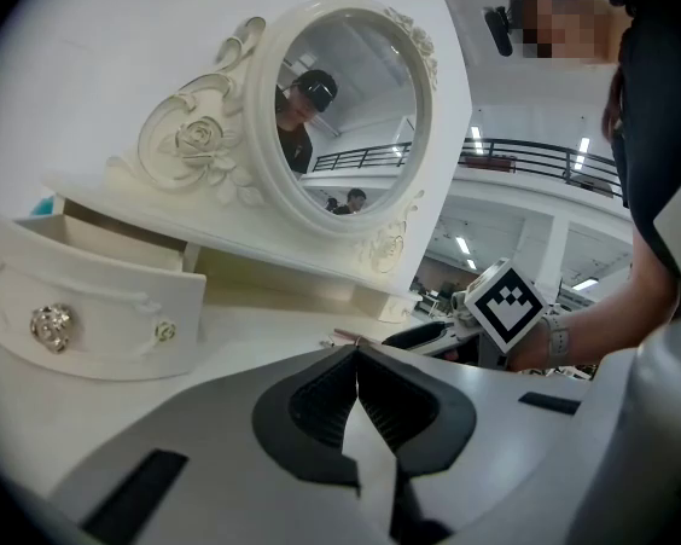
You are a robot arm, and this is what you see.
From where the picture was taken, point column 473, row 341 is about 15.5 cm away.
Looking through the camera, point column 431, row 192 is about 58.7 cm away.
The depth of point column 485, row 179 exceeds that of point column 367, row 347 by 186.5 cm.
